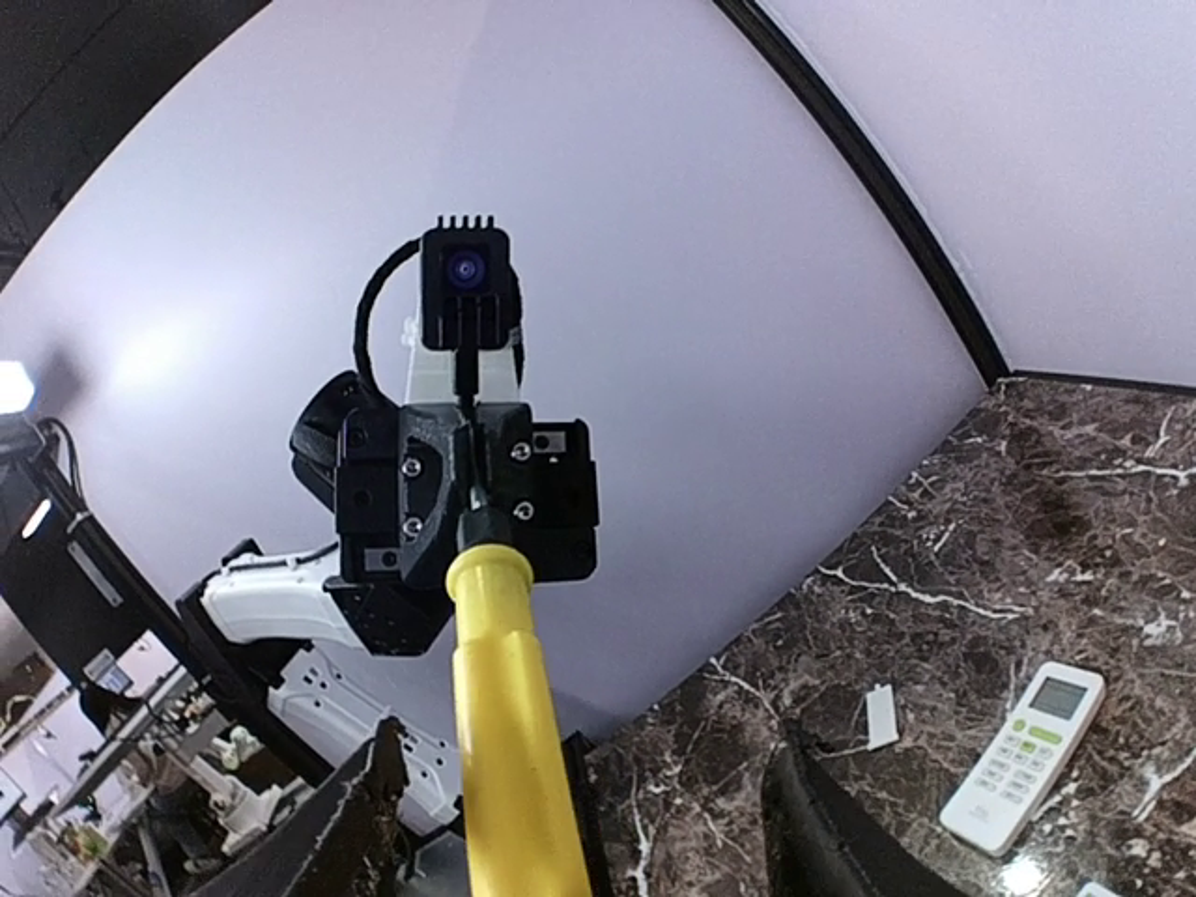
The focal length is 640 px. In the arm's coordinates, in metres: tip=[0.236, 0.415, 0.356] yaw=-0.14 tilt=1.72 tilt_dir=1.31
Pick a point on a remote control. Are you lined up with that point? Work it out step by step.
Remote control: pixel (1032, 748)
Going straight down, the gripper lands at: (582, 774)
Gap right in the image ≈ 0.105 m
Gap up in the image ≈ 0.176 m
Image right, in the arm's axes = (cos(yaw), sin(yaw)) = (cos(-0.14), sin(-0.14)) = (0.990, -0.140)
Image up, in the arm's axes = (-sin(yaw), cos(yaw)) = (0.140, 0.990)
Move = gap right * image right + gap up * image up = 0.105 * (0.990, -0.140) + 0.176 * (0.140, 0.990) = (0.129, 0.160) m
Goal = tip + move = (0.236, 0.415) + (0.129, 0.160) = (0.365, 0.575) m
Distance to move = sqrt(0.129^2 + 0.160^2) = 0.206 m
Lined up (within 0.02 m)? 0.206 >= 0.02, so no
